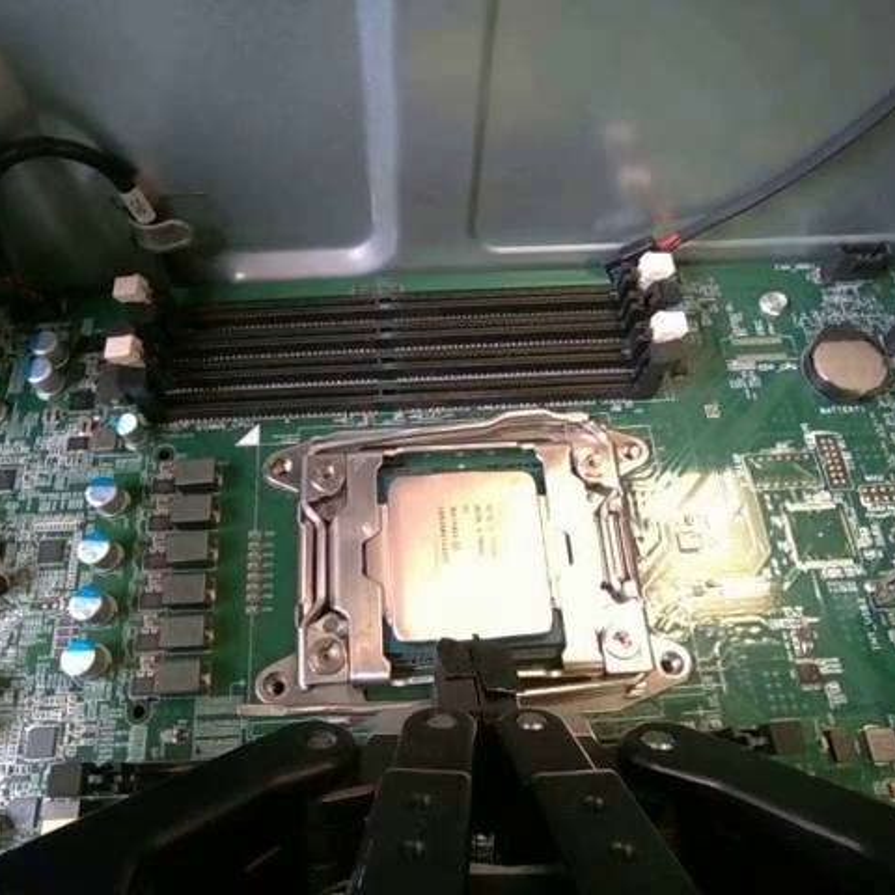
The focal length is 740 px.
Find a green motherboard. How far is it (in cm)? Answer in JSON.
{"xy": [748, 541], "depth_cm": 19.1}
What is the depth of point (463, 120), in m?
0.179
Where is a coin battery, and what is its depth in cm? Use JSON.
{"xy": [845, 360], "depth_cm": 20.9}
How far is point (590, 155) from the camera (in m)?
0.191
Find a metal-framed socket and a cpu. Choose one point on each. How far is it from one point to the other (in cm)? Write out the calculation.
Metal-framed socket: at (329, 560), depth ≈ 18.4 cm
Cpu: at (467, 549), depth ≈ 18.2 cm
Offset in the image plane ≈ 3.5 cm
Depth offset = 18.4 − 18.2 = 0.2 cm
Total distance = √(offset in the image plane² + depth offset²) = √(3.5² + 0.2²) = 3.5 cm
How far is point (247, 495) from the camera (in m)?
0.197
